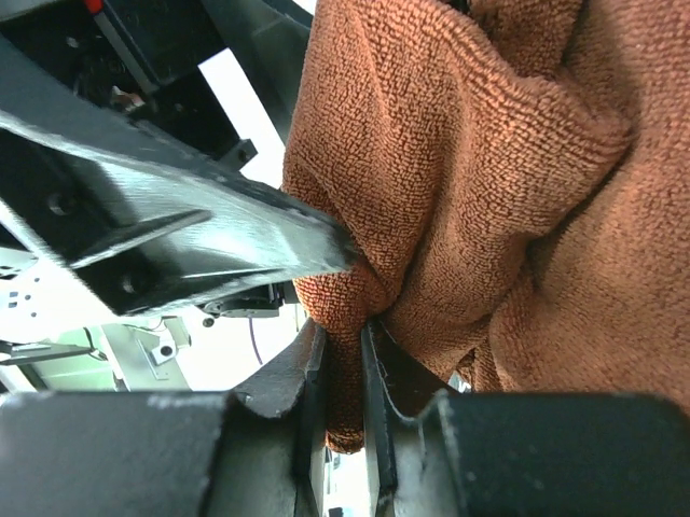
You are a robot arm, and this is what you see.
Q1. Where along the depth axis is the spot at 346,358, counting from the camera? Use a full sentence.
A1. The spot at 346,358 sits 0.124 meters from the camera.

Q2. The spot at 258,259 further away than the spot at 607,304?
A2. Yes

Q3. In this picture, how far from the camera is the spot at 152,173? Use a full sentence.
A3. The camera sees the spot at 152,173 at a depth of 0.103 meters.

